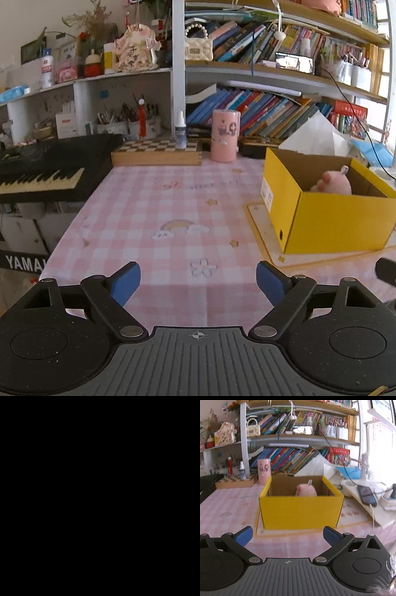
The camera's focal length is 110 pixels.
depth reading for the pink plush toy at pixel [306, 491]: 16.0 inches.
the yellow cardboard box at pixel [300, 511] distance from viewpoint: 12.1 inches.
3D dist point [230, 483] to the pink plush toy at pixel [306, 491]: 20.0 inches.
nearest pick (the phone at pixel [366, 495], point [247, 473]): The phone at pixel [366, 495].
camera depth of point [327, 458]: 34.2 inches.
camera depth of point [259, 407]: 24.5 inches.
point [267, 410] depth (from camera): 22.9 inches.
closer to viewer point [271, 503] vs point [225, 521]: Point [271, 503].
